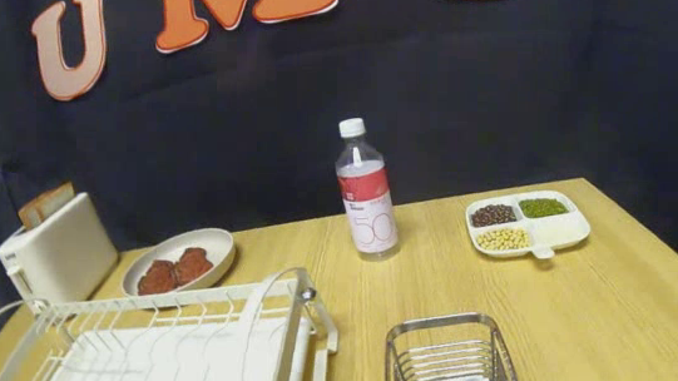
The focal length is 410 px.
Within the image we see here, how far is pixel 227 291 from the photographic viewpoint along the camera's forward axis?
1.212ft

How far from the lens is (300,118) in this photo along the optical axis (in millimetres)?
694

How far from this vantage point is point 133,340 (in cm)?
42.0

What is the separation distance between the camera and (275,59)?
66.2cm

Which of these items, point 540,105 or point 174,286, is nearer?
point 174,286

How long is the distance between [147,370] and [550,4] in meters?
0.813

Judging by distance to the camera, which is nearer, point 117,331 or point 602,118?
point 117,331

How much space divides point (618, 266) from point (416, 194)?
1.336 ft

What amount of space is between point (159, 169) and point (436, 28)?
0.582 m

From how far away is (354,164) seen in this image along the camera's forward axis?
0.460 meters

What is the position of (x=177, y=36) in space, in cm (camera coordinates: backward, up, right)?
(-66.3, 32.1, -31.2)

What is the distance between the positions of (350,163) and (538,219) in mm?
239

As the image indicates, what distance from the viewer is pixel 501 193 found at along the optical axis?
589mm

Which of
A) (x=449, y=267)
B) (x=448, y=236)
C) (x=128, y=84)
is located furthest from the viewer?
(x=128, y=84)

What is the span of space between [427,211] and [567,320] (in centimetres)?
31.9

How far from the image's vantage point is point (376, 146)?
69.4cm

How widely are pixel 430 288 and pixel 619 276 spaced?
200mm

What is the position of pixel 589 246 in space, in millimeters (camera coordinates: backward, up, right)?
(-394, -68, 278)

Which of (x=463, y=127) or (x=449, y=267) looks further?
(x=463, y=127)

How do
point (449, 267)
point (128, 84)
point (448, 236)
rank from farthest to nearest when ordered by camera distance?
point (128, 84), point (448, 236), point (449, 267)

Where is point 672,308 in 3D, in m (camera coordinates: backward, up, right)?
(-0.259, -0.116, 0.289)

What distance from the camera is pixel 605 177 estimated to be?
0.640m

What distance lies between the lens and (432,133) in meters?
0.672
